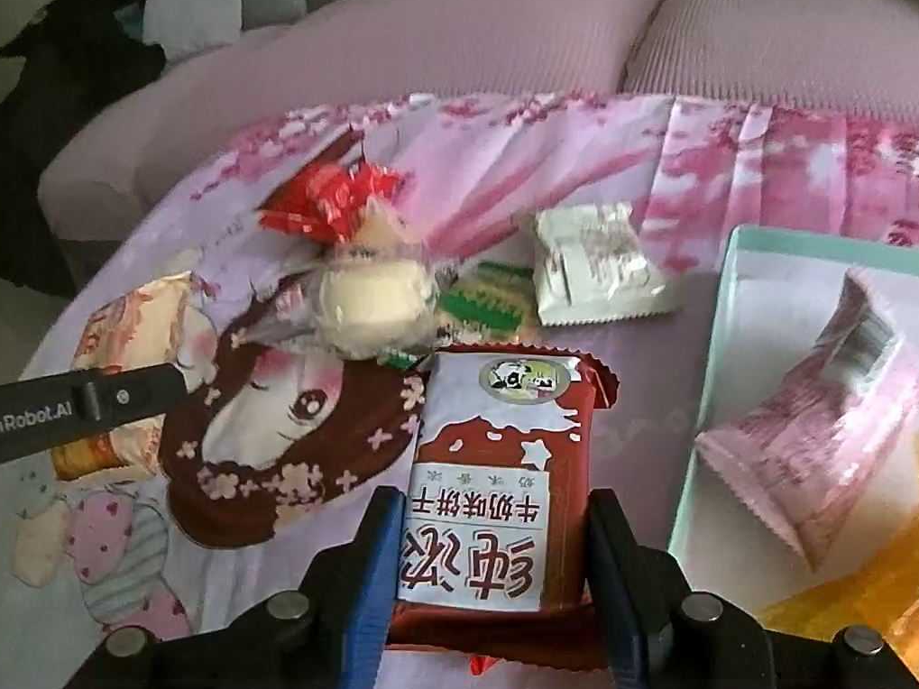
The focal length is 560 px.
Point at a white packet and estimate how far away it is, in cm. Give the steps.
Position in the image: (594, 261)
Edge pixels: (534, 269), (647, 259)
Size in pixels = sqrt((647 - 534)^2 + (269 - 259)^2) = 113 px
Actual size: about 5.3 cm
Depth = focal length * actual size / size in pixels = 560 * 5.3 / 113 = 26.3 cm
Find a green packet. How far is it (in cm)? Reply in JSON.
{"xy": [486, 302], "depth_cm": 25.7}
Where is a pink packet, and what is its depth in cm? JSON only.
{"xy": [820, 442], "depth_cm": 14.9}
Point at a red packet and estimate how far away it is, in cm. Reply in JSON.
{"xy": [334, 198], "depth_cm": 30.8}
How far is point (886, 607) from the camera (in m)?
0.111
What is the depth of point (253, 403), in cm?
28.4
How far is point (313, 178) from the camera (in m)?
0.308
